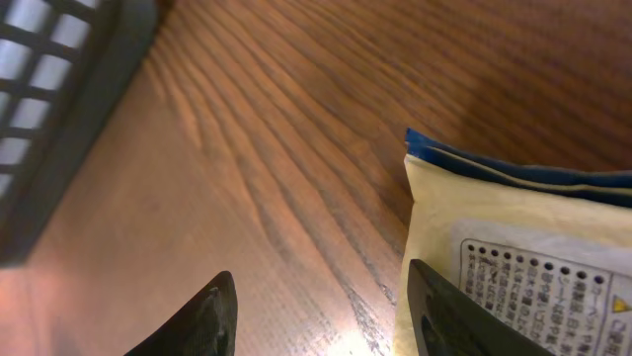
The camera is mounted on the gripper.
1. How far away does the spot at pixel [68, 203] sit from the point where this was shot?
Roughly 29.3 cm
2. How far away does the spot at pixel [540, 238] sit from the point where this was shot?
Roughly 8.4 cm
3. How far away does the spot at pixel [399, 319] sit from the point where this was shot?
Roughly 12.3 cm
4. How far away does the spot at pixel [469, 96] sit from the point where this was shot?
Roughly 12.3 cm
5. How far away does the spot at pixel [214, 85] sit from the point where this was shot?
Roughly 20.5 cm
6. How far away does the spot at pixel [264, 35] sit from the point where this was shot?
Roughly 18.8 cm
